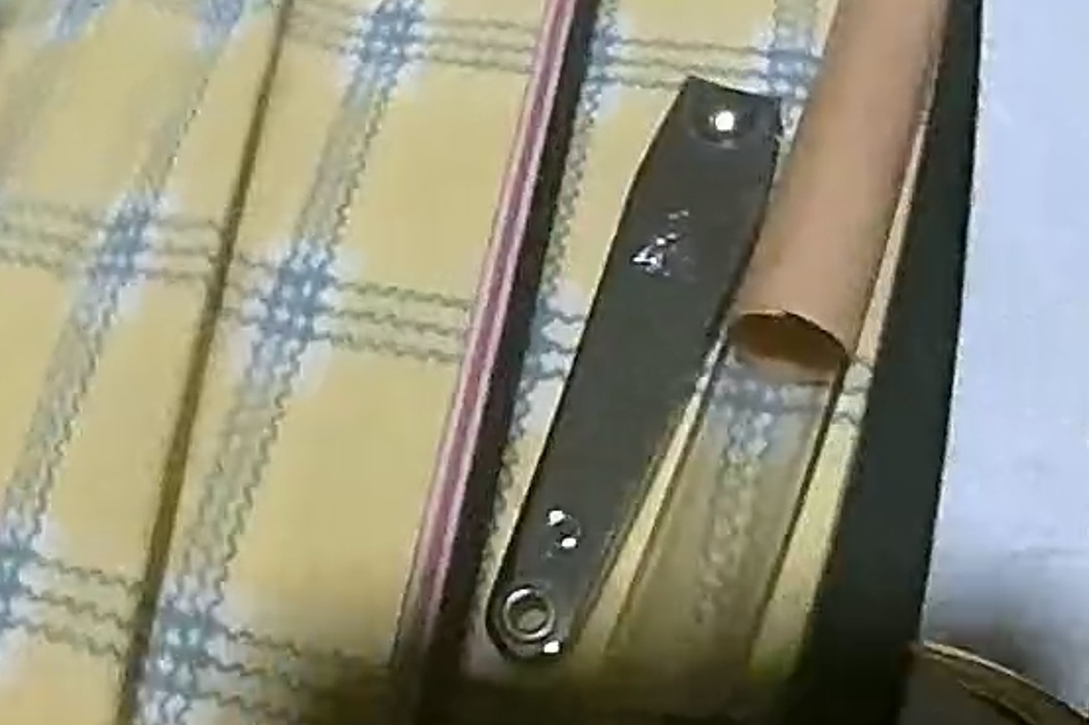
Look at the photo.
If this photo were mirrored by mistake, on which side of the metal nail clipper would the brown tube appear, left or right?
Left.
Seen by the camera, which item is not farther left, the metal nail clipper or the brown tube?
The brown tube.
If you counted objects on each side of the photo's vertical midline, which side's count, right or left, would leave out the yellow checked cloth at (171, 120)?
Right.
